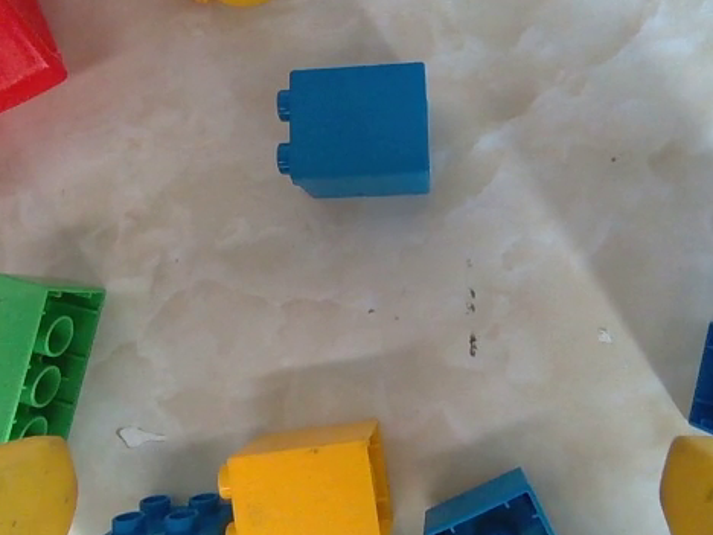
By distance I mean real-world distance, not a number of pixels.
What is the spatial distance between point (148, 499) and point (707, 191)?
19.9 centimetres

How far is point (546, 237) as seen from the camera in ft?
0.614

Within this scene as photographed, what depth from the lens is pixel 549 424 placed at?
18.3cm

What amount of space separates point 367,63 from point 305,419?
0.119 metres

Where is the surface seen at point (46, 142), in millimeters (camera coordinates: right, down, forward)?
(-110, -45, 212)

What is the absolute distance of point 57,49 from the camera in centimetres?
21.4

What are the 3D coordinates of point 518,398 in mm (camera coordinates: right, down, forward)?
(50, 40, 185)

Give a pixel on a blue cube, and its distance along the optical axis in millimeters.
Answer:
(358, 128), 165 millimeters

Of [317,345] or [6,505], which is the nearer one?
[6,505]

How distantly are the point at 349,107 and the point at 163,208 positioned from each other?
0.258 ft

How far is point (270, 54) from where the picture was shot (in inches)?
8.01

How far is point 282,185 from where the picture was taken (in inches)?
7.86

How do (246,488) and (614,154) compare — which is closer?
(246,488)

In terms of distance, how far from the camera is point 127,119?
209 millimetres

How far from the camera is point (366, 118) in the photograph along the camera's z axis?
0.165 metres

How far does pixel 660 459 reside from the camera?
0.585ft

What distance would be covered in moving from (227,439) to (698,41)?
0.197 m

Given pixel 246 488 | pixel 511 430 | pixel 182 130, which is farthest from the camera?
pixel 182 130
